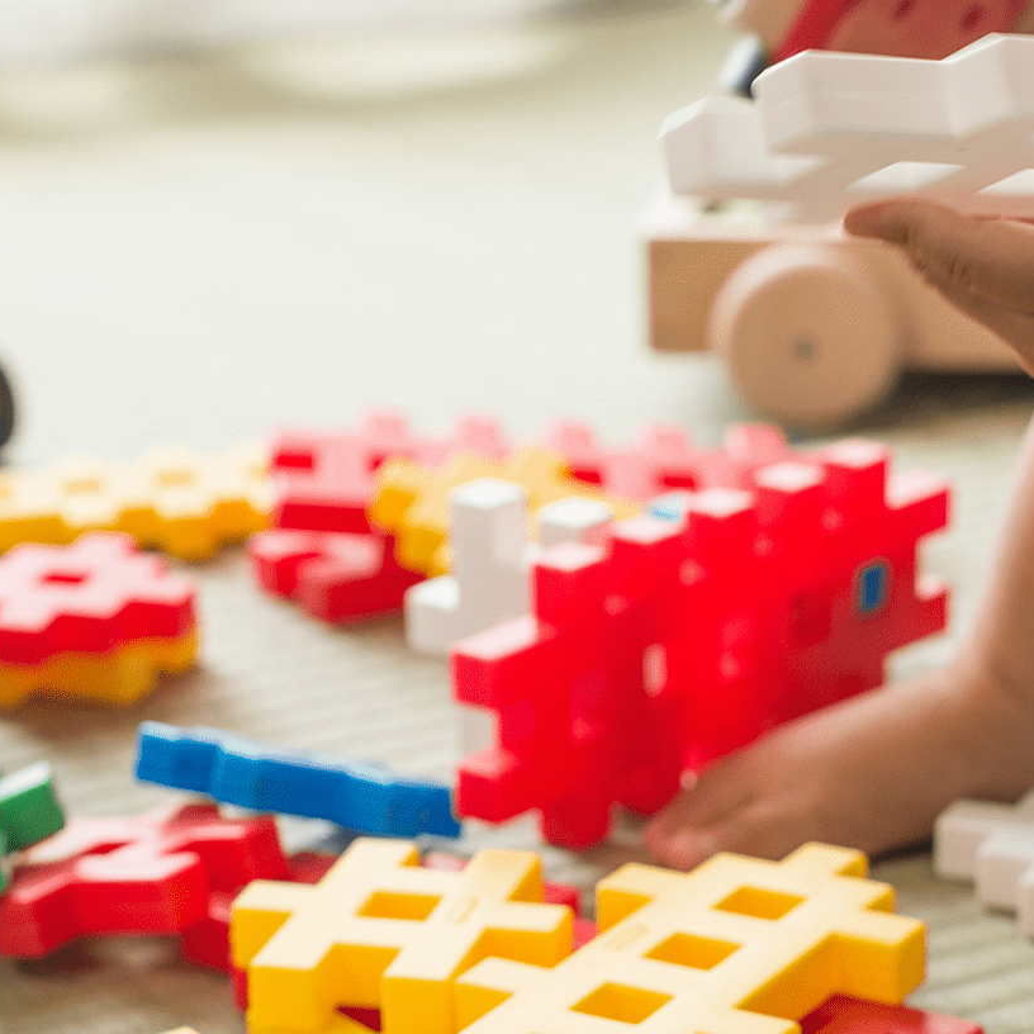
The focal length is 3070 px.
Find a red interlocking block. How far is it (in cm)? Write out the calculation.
Position in the image: (696, 639)
Opposite edges: (460, 777), (947, 489)
Size in pixels = sqrt((947 - 460)^2 + (777 - 489)^2) = 566 px
Real size ≈ 15.2 cm
Depth = focal length * real size / size in pixels = 3070 * 15.2 / 566 = 82.4 cm
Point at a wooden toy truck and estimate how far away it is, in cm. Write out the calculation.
Position in the image: (801, 309)
Opposite edges: (651, 260), (1020, 370)
Size in pixels = sqrt((1020 - 651)^2 + (370 - 260)^2) = 385 px
Real size ≈ 14.1 cm
Depth = focal length * real size / size in pixels = 3070 * 14.1 / 385 = 112.4 cm
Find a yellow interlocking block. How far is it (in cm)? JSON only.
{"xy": [677, 996], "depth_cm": 69.3}
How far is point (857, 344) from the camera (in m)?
1.114
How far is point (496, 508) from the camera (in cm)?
86.3
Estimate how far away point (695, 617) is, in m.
0.822
